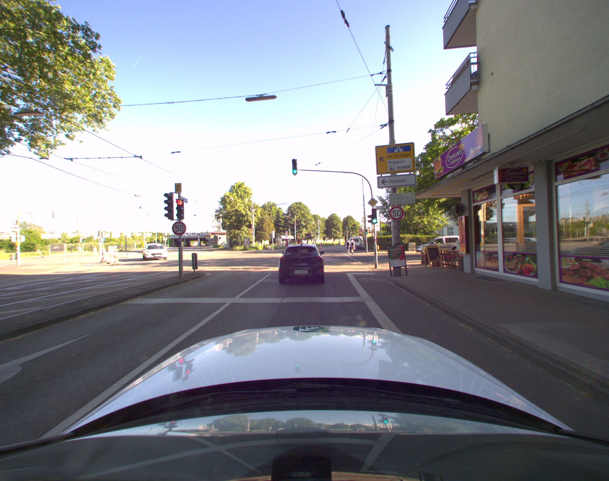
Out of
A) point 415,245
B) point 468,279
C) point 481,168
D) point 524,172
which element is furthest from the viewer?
point 415,245

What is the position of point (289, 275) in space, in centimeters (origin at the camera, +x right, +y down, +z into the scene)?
(-67, 126, 792)

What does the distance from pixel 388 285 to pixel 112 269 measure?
16464 mm

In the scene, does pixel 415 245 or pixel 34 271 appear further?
pixel 415 245

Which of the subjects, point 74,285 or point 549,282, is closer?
point 549,282

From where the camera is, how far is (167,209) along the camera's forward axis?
929 centimetres

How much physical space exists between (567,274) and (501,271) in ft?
6.47

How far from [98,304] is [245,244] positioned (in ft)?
143

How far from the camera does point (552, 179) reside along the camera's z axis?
5.47 metres

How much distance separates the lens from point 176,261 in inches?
777

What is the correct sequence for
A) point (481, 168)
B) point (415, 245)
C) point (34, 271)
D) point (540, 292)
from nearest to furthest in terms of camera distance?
point (540, 292), point (481, 168), point (34, 271), point (415, 245)

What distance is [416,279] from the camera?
8106 millimetres

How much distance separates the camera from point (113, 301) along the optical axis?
5.65 m

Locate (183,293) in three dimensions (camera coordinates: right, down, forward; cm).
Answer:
(-377, 161, 685)

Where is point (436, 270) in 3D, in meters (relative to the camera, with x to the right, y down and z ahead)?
(5.47, 1.35, 9.76)

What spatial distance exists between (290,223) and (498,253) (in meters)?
64.5

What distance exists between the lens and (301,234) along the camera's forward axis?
67504 millimetres

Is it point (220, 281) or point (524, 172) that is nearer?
point (524, 172)

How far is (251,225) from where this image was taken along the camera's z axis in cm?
5725

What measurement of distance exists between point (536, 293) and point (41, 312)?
10795mm

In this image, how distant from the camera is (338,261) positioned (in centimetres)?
1660

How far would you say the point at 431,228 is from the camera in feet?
102

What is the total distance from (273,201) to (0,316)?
65.9 meters
